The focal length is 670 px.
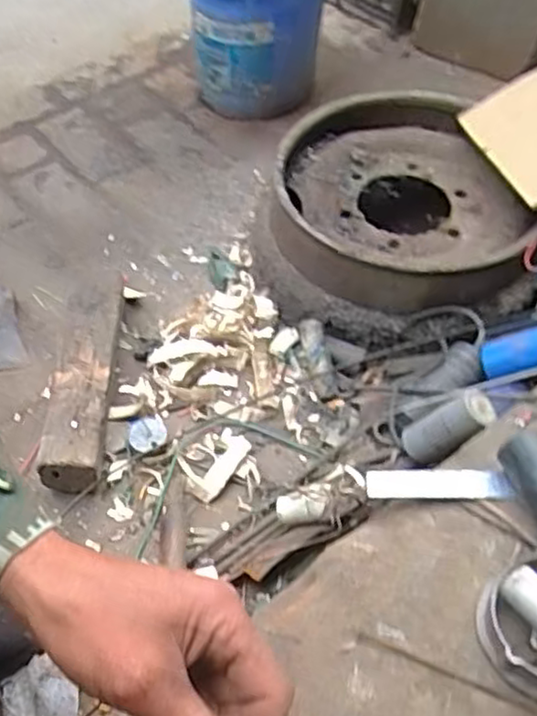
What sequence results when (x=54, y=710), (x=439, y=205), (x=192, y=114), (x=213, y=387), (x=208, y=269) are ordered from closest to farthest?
(x=54, y=710) → (x=213, y=387) → (x=208, y=269) → (x=439, y=205) → (x=192, y=114)

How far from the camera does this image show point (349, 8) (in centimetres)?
186.4

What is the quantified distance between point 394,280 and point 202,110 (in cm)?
78.0

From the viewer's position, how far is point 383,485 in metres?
0.72

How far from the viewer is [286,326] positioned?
107.7 centimetres

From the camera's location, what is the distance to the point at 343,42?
5.752 ft

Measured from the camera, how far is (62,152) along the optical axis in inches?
56.26

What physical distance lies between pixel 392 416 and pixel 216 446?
0.23 meters

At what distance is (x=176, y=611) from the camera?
0.27m

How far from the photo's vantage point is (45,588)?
26.2cm

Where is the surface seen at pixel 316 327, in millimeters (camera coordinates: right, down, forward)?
(61, -34, 1009)

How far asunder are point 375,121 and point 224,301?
393 millimetres

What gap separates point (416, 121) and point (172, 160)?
0.47 meters

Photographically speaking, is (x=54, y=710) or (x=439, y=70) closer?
(x=54, y=710)

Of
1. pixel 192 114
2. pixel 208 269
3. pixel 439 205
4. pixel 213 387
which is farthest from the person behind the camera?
pixel 192 114

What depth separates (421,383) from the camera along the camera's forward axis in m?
0.96

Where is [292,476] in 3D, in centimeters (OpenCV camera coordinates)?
(2.9, 16.7, 91.7)

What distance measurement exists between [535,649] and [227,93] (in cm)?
124.0

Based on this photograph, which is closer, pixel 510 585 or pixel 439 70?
pixel 510 585

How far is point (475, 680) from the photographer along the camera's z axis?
0.58m

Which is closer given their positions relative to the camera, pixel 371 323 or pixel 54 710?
pixel 54 710

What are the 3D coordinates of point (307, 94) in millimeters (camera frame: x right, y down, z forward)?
(60, -496, 1467)

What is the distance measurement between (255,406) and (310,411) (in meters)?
0.08
